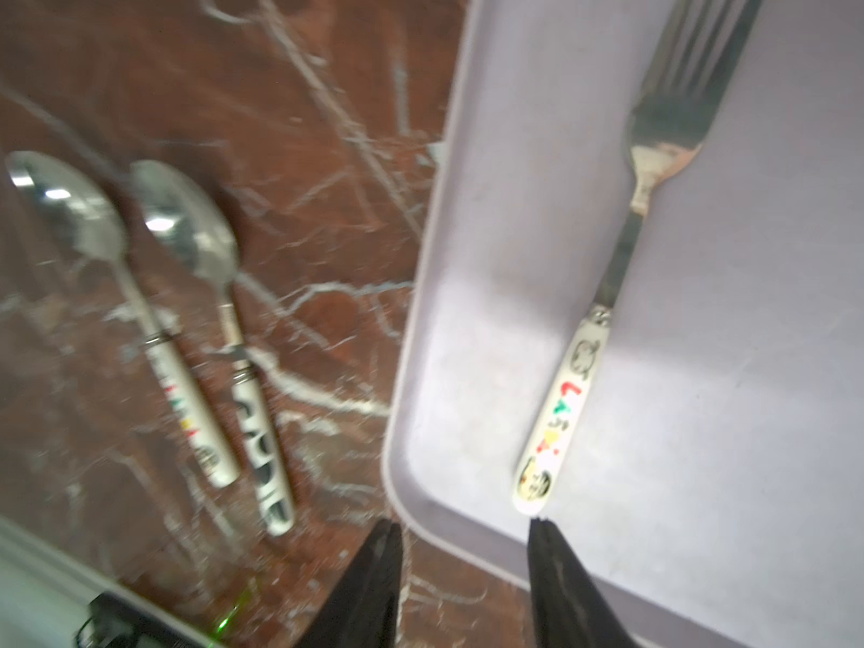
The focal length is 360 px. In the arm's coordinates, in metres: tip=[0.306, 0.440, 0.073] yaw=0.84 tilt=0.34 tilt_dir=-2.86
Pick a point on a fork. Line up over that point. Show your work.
Fork: pixel (622, 245)
Going straight down, the gripper lands at: (510, 411)
Gap right in the picture ≈ 0.036 m
Gap up in the picture ≈ 0.065 m
Picture right, in the arm's axes = (cos(yaw), sin(yaw)) = (cos(0.84), sin(0.84)) = (0.667, 0.745)
Picture up, in the arm's axes = (-sin(yaw), cos(yaw)) = (-0.745, 0.667)
Move = gap right * picture right + gap up * picture up = 0.036 * (0.667, 0.745) + 0.065 * (-0.745, 0.667) = (-0.024, 0.070) m
Goal = tip + move = (0.306, 0.440) + (-0.024, 0.070) = (0.282, 0.510) m
Length of the move = sqrt((-0.024)^2 + 0.070^2) = 0.074 m
Lined up before moving (within 0.02 m)? 0.074 >= 0.02, so no
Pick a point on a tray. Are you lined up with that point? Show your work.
Tray: pixel (798, 393)
Going straight down, the gripper lands at: (510, 411)
Gap right in the picture ≈ 0.097 m
Gap up in the picture ≈ 0.022 m
Picture right, in the arm's axes = (cos(yaw), sin(yaw)) = (cos(0.84), sin(0.84)) = (0.667, 0.745)
Picture up, in the arm's axes = (-sin(yaw), cos(yaw)) = (-0.745, 0.667)
Move = gap right * picture right + gap up * picture up = 0.097 * (0.667, 0.745) + 0.022 * (-0.745, 0.667) = (0.048, 0.087) m
Goal = tip + move = (0.306, 0.440) + (0.048, 0.087) = (0.354, 0.527) m
Length of the move = sqrt(0.048^2 + 0.087^2) = 0.099 m
Lined up (within 0.02 m)? 0.099 >= 0.02, so no
